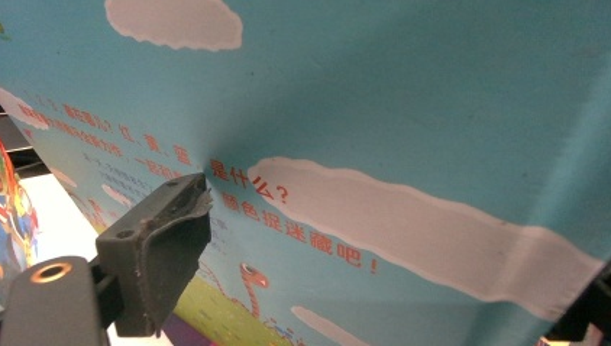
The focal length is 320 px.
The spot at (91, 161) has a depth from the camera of 18.0cm.
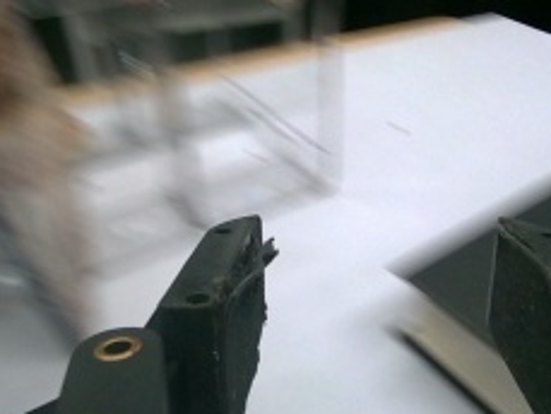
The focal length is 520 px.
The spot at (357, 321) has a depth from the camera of 22.1cm.
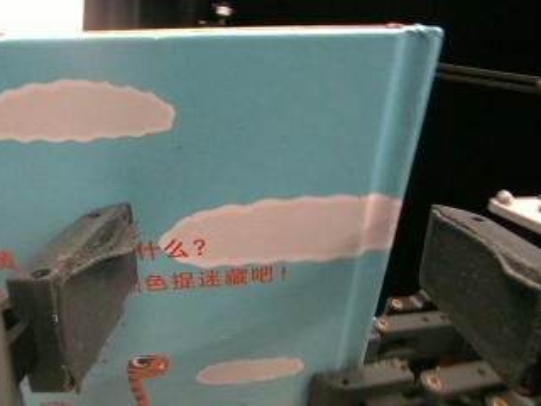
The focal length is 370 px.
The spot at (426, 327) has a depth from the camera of 18.6cm.
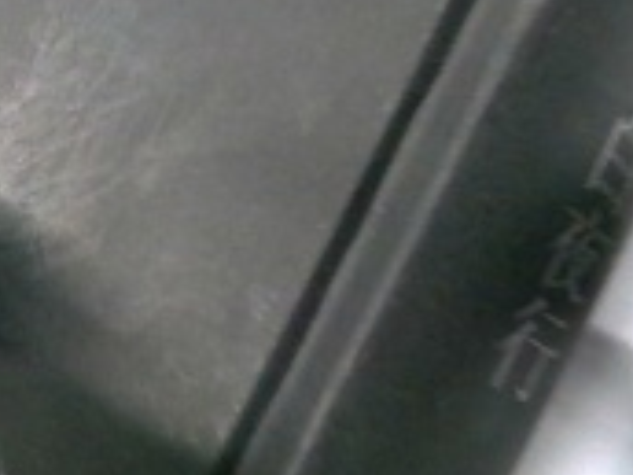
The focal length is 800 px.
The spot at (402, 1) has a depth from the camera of 7.4cm.
